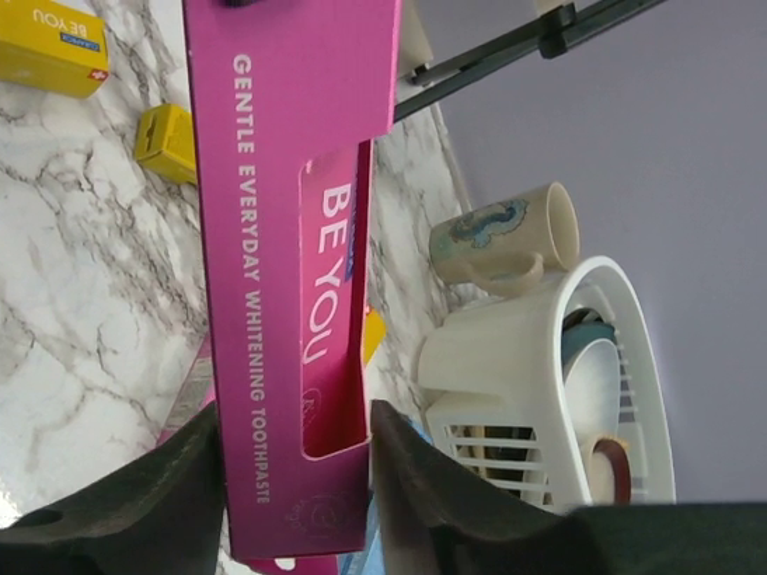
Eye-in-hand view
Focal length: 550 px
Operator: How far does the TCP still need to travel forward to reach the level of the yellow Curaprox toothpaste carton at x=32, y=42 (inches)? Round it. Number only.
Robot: 9
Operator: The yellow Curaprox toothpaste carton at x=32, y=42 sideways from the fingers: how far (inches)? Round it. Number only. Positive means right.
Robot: -6
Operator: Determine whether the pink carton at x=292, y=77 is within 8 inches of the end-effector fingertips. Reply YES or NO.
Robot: YES
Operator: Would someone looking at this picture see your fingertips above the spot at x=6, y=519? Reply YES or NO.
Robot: YES
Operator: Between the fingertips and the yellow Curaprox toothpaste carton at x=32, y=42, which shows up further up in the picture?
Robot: the yellow Curaprox toothpaste carton at x=32, y=42
